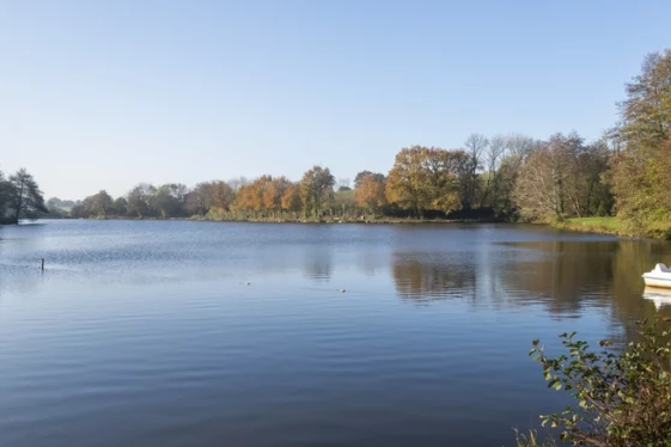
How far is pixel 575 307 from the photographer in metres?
20.5

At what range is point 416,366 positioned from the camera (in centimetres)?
1370

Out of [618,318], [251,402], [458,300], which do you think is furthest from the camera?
[458,300]

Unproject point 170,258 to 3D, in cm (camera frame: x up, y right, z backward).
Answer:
(-228, -1039, -4321)

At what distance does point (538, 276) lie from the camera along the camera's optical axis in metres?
28.9

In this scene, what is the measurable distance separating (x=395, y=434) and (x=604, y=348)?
23.6ft

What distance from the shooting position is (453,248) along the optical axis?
48.5 meters

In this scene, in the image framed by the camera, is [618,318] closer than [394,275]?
Yes

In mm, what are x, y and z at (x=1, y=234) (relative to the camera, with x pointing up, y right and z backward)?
(-1307, -36256, -75666)

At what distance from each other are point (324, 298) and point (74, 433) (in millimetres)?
14571

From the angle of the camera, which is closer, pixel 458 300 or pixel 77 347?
pixel 77 347

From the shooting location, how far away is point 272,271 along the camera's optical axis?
34108mm

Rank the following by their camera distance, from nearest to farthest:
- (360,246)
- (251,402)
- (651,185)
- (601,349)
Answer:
(251,402), (601,349), (651,185), (360,246)

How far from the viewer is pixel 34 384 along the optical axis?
43.5 feet

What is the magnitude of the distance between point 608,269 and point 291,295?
16009 millimetres

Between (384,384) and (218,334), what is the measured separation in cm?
688

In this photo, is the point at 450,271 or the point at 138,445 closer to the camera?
the point at 138,445

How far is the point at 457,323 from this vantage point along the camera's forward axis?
1851 centimetres

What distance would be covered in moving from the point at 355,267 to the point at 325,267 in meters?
1.71

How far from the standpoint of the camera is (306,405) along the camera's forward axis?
11183mm

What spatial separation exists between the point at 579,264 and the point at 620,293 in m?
10.5

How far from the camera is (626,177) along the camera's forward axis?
46.5 m

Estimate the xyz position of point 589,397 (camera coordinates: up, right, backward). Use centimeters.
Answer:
(-208, 303, -768)
